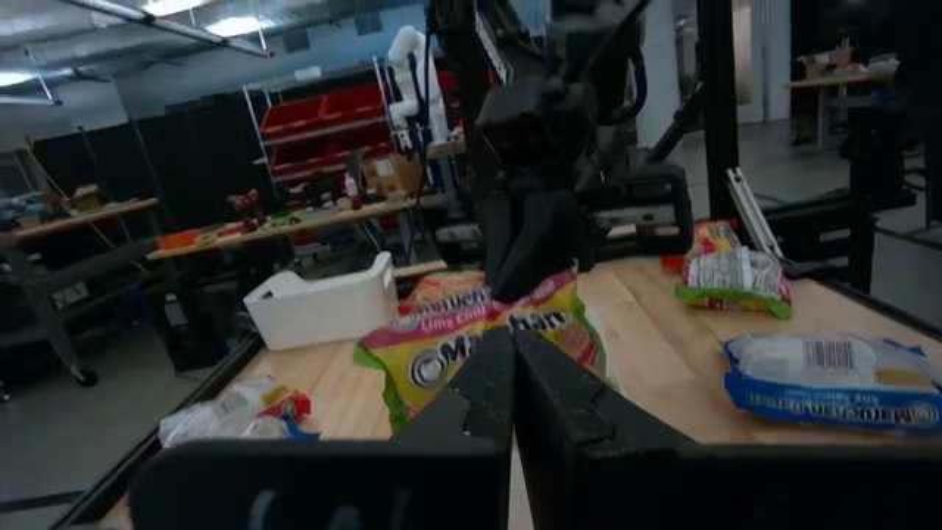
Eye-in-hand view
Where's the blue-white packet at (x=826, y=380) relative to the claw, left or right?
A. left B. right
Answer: B. right
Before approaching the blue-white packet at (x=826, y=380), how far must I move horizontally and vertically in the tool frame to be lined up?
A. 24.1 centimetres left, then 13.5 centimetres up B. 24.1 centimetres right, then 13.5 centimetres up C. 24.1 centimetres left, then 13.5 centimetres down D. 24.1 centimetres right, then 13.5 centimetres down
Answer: D. 24.1 centimetres right, then 13.5 centimetres down
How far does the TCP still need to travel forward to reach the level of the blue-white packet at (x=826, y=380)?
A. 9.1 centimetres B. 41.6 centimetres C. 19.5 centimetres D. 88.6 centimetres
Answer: C. 19.5 centimetres
